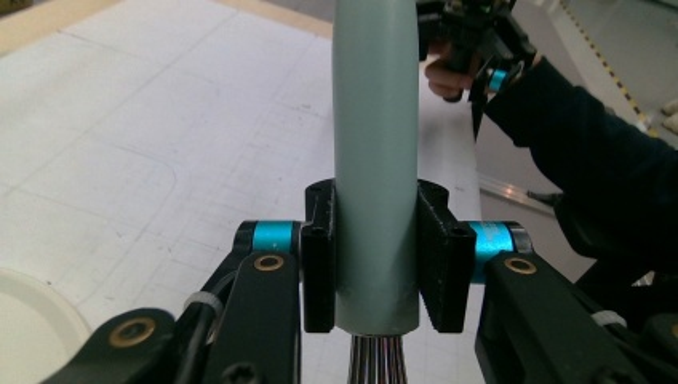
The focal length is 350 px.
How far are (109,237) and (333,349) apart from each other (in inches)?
6.96

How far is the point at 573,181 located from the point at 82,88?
561mm

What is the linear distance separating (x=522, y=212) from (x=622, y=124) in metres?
0.984

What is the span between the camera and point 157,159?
1.001ft

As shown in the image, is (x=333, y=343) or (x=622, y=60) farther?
(x=622, y=60)

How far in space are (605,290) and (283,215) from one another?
0.432 m

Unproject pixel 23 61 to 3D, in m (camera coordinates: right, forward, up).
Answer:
(-0.319, 0.350, 0.132)

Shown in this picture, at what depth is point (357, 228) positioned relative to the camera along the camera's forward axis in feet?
0.257

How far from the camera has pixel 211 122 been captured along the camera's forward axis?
1.159 ft

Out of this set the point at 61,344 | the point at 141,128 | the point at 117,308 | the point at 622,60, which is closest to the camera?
the point at 61,344

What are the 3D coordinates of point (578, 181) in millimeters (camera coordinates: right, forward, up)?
(296, 422, 12)

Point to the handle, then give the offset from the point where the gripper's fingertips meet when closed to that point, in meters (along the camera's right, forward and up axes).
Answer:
[376, 160], offset (-0.002, -0.034, 0.013)

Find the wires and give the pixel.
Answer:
(376, 364)

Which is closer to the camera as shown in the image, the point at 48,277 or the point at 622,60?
the point at 48,277

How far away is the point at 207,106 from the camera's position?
368 millimetres

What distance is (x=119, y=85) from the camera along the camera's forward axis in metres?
0.359

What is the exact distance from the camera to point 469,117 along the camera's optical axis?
473mm

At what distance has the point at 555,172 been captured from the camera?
438mm

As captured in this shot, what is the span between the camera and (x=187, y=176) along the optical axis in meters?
0.299
